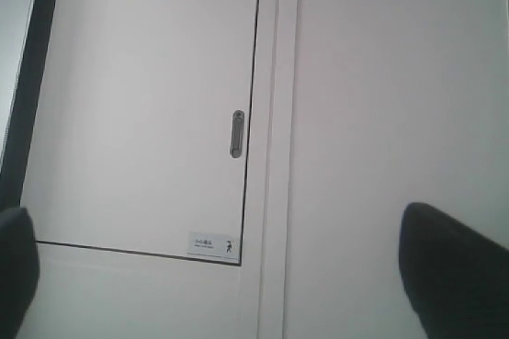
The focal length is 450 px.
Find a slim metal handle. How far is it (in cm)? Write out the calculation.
Pixel: (235, 134)
Edges: (235, 157), (239, 111)
Apparent size = sqrt((239 - 235)^2 + (157 - 111)^2) = 46 px
Real size: about 14.1 cm
Depth = focal length * real size / apparent size = 450 * 14.1 / 46 = 137.9 cm
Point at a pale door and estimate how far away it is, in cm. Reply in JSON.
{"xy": [150, 55], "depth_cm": 147.3}
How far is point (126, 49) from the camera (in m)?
1.497
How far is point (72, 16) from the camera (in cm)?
157.9
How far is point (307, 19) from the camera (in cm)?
137.7
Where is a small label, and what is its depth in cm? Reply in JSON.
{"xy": [212, 242], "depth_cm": 126.7}
